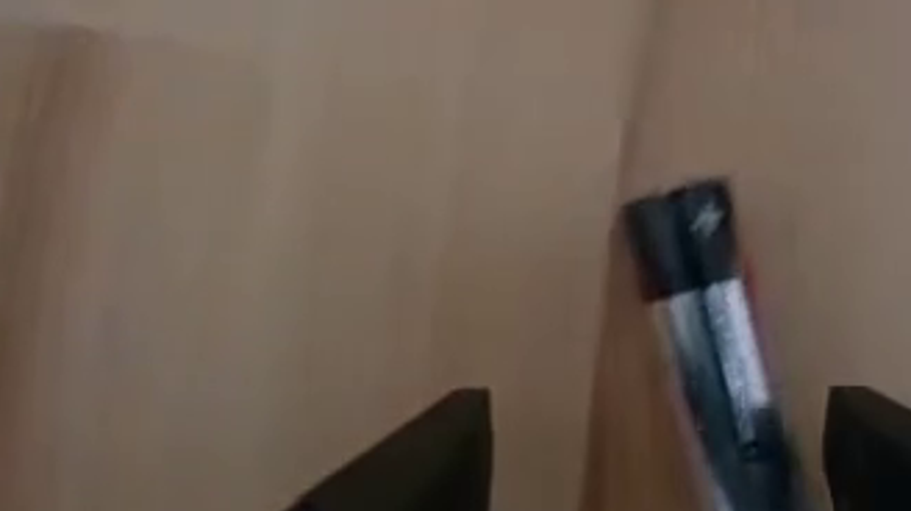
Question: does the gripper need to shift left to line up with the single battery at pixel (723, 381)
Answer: no

